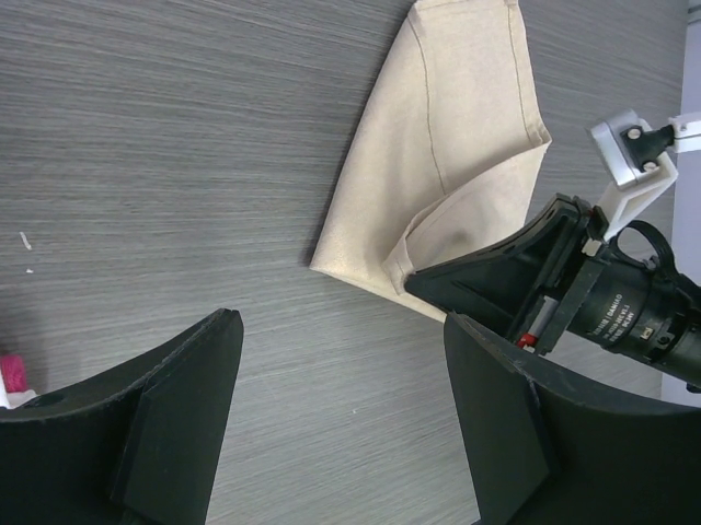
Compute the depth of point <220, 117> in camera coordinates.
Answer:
30.0 cm
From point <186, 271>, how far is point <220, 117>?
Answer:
11.0 cm
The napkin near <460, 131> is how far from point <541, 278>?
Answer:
21.6 cm
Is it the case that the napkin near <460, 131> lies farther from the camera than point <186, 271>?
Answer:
Yes
